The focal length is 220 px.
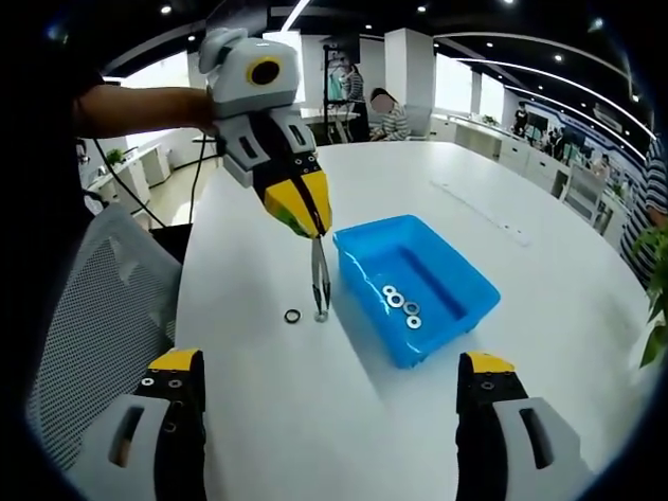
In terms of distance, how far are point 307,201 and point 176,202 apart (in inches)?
115.75

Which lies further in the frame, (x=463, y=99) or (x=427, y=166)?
(x=463, y=99)

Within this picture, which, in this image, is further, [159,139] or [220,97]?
[159,139]

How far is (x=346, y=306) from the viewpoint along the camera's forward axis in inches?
9.64

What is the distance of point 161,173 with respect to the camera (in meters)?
2.887

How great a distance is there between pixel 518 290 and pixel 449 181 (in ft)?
1.275

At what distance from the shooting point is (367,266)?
0.953 feet

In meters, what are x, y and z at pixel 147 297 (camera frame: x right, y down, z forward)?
(-0.251, 0.061, 0.219)

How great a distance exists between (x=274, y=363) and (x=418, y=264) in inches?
8.53

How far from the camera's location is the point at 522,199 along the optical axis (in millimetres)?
492

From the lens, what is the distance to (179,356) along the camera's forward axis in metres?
0.085

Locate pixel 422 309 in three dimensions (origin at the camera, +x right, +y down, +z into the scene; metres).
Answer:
(0.100, 0.067, 0.233)

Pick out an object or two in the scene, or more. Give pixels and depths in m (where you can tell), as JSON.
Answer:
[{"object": "tweezers", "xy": [320, 273]}, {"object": "washer", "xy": [320, 315], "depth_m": 0.235}]

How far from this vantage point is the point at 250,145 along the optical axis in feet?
0.504

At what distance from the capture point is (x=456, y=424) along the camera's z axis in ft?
0.430

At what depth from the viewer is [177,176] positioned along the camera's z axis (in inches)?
125.39

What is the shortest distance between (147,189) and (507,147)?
4915 millimetres

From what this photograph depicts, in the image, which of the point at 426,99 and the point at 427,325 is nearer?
the point at 427,325
